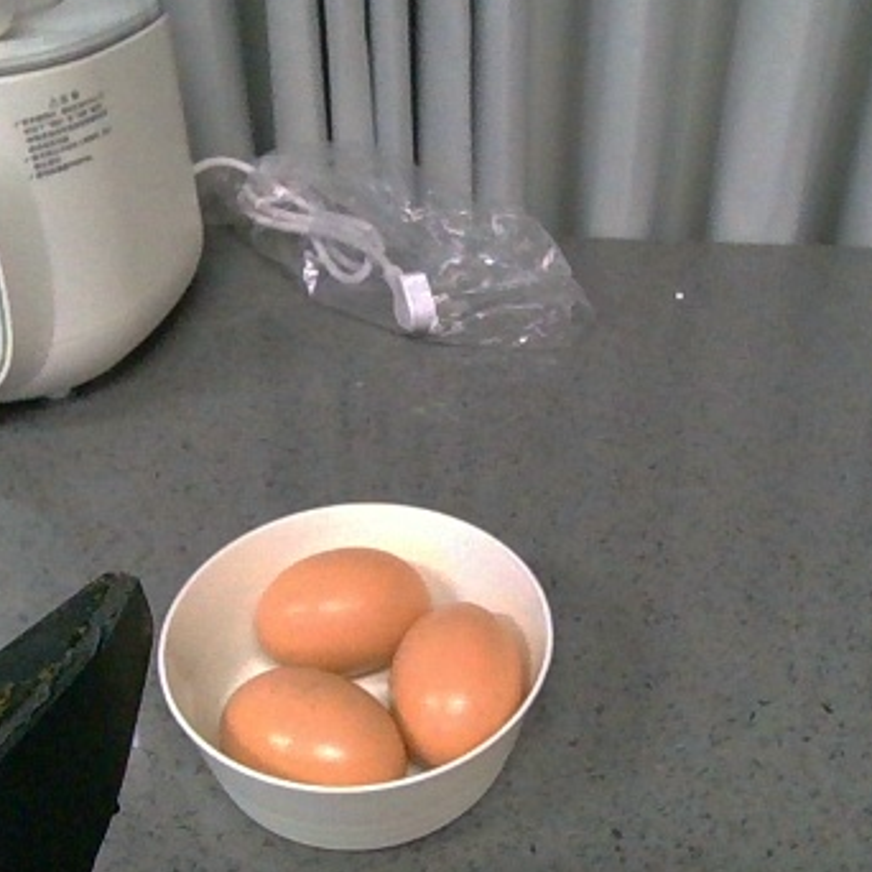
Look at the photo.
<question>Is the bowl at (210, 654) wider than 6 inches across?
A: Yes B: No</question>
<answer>B</answer>
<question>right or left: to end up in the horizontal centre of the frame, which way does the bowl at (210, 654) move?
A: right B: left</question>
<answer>A</answer>
